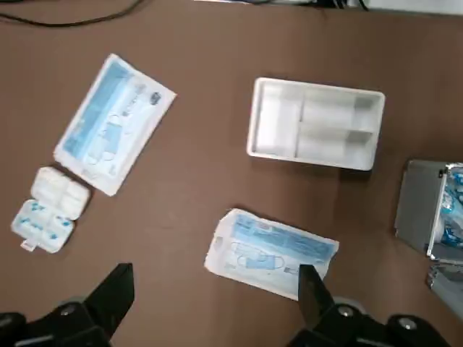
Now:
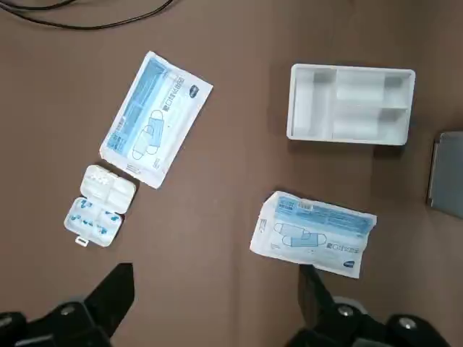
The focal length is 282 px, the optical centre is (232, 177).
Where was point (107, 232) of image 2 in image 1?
[57, 237]
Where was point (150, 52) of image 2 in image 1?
[112, 55]
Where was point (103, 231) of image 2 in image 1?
[52, 236]
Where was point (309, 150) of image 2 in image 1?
[272, 168]
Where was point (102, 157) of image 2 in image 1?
[56, 159]
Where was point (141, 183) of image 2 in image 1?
[96, 190]
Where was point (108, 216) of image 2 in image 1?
[59, 221]
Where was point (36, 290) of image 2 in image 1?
out of view
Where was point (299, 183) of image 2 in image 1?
[260, 202]
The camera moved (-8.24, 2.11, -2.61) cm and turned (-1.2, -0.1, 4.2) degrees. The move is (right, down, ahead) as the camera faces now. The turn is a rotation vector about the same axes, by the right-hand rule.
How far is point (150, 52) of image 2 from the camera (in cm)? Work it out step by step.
Match in image 1: (112, 55)
Lens distortion: small
With the camera's turn undone = (112, 55) rotated by (1.2, 0.1, -4.2) degrees = (103, 57)
Parallax in x = 103 - 150 = -47 px
Pixels from centre = 103 - 232 = -129 px
Depth = (focal length * move right - pixels from centre * move ahead) / parallax = (282 * (-8.24) - (-129) * (-2.61)) / (-47) = (-2323.68 - 336.69) / (-47) = -2660.37 / (-47) = 56.6 cm
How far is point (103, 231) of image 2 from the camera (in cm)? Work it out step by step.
Match in image 1: (52, 236)
Lens distortion: small
With the camera's turn undone = (52, 236) rotated by (1.2, 0.1, -4.2) degrees = (58, 243)
Parallax in x = 58 - 103 = -45 px
Pixels from centre = 58 - 232 = -174 px
Depth = (focal length * move right - pixels from centre * move ahead) / parallax = (282 * (-8.24) - (-174) * (-2.61)) / (-45) = (-2323.68 - 454.14) / (-45) = -2777.82 / (-45) = 61.7 cm
